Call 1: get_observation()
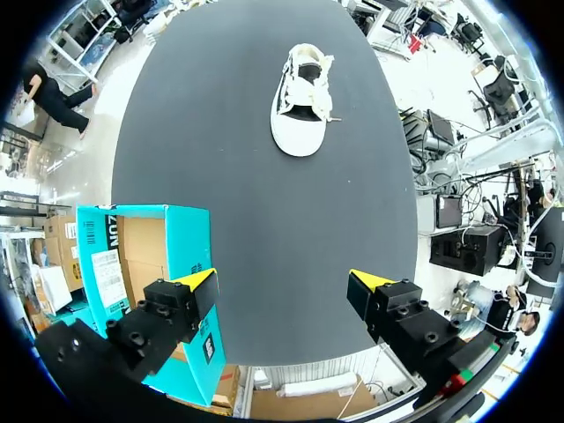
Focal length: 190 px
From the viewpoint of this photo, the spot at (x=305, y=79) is 24.7 cm away.
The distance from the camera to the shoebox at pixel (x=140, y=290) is 29.5 cm.
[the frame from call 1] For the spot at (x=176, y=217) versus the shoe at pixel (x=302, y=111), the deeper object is the shoe at pixel (x=302, y=111).
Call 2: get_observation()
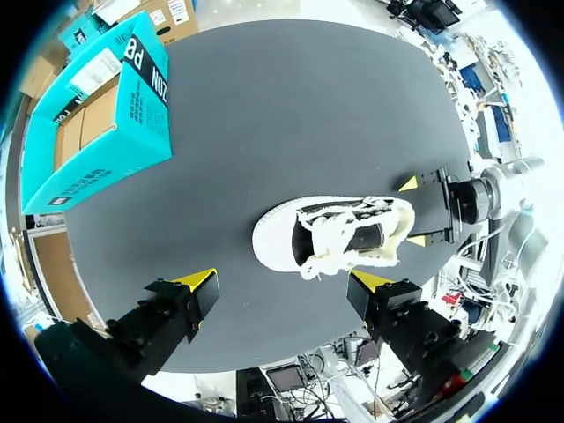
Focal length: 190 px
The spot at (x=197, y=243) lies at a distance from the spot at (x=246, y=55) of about 33.7 cm.
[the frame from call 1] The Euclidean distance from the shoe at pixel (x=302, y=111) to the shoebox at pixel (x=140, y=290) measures 49.2 cm.
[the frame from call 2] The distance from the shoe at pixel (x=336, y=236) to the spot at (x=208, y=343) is 30.4 cm.
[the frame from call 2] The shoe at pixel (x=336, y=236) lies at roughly 20.3 cm from the camera.
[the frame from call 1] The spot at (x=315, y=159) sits 32.7 cm from the camera.
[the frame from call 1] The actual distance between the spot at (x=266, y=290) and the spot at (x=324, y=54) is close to 54.7 cm.
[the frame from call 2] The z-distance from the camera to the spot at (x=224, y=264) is 26.2 cm.
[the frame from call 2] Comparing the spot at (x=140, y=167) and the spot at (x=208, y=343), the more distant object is the spot at (x=208, y=343).
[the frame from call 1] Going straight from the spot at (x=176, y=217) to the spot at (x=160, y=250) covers 17.7 cm.
